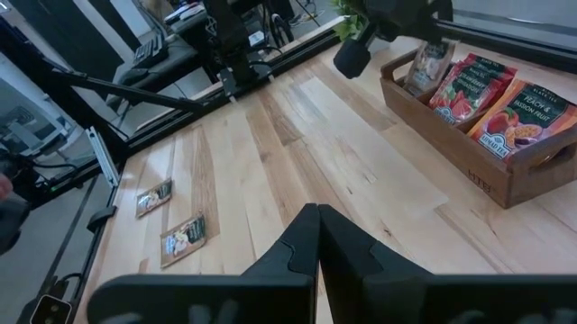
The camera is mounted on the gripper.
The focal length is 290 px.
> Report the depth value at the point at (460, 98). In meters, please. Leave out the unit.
0.329
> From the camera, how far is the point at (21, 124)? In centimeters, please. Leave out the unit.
257.7
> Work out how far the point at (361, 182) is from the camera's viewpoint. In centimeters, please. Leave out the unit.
36.9
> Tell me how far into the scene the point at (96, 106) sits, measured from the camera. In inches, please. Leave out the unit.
27.1
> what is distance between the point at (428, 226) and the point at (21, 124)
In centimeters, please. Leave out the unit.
343.4
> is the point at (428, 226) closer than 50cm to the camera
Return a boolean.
true
